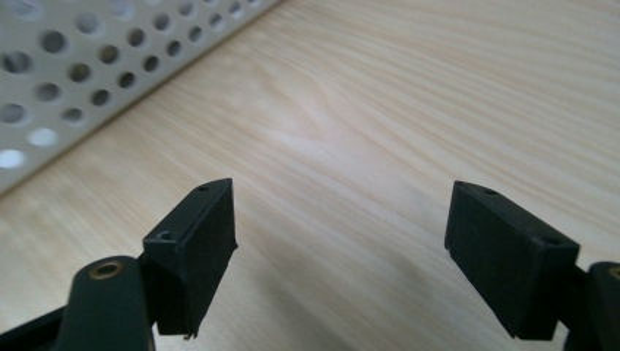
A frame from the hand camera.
Pixel (x=353, y=302) — depth?
A) 8.0 inches
B) 14.5 inches
C) 4.4 inches
C)

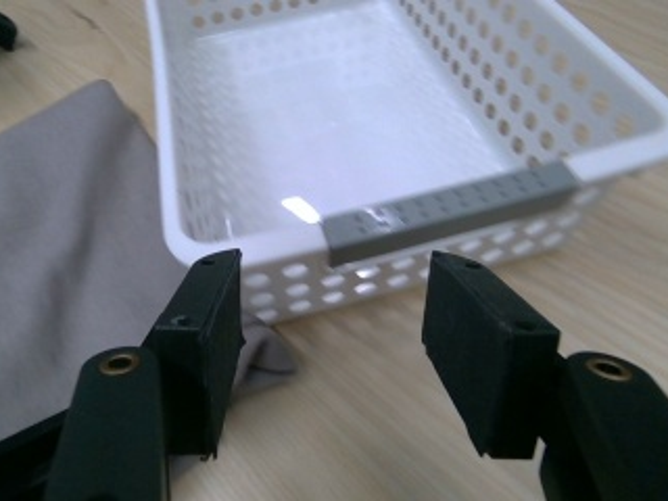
Pixel (x=320, y=67) — depth?
A) 32.9 inches
B) 23.5 inches
C) 16.8 inches
D) 12.0 inches
D)

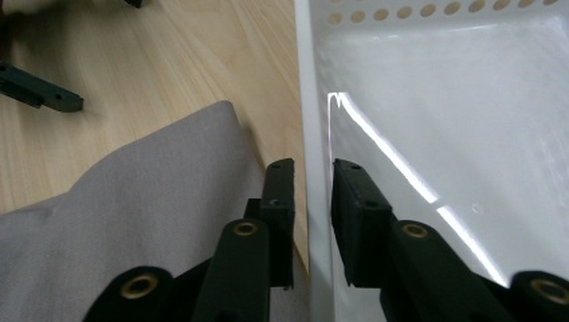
Pixel (x=305, y=273) — depth?
A) 2.8 inches
B) 1.6 inches
C) 5.0 inches
C)

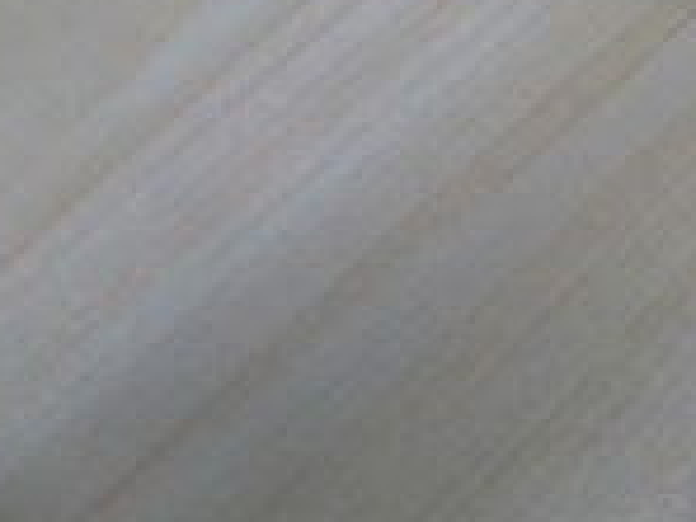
Pixel (x=571, y=505) — depth?
A) 2.2 inches
B) 1.2 inches
C) 4.1 inches
C)

